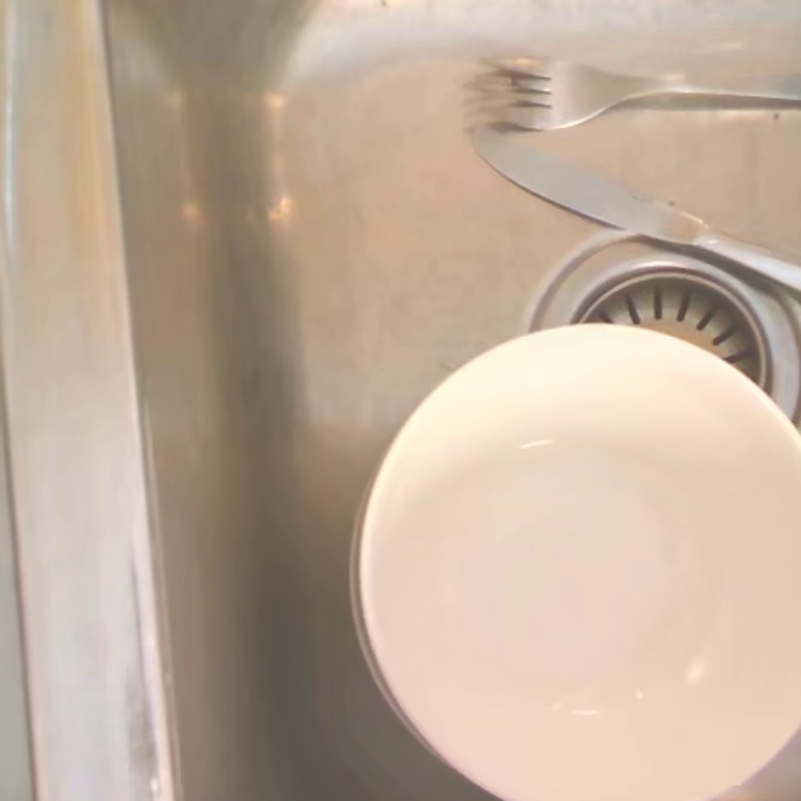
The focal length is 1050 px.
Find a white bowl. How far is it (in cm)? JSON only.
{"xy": [596, 572], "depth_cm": 36.7}
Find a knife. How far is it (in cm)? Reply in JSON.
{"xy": [703, 237], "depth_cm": 45.2}
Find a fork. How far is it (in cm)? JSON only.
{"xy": [668, 86], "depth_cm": 45.5}
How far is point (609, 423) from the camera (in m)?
0.360
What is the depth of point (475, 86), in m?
0.448
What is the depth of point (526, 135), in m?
0.449
